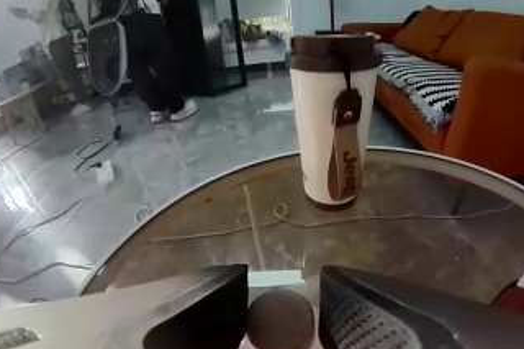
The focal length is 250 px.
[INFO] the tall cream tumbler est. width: 2.7 in
